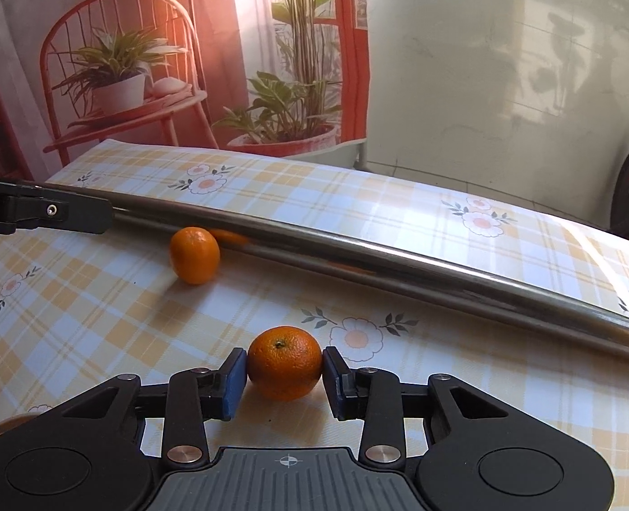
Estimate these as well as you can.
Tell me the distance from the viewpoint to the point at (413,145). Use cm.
122.0 cm
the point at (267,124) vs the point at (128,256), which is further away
the point at (267,124)
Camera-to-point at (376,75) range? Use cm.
108.1 cm
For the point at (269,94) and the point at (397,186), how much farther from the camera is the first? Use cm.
54.2 cm
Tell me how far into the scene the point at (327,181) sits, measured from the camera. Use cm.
32.6 cm
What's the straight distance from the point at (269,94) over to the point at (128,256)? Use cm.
76.1 cm
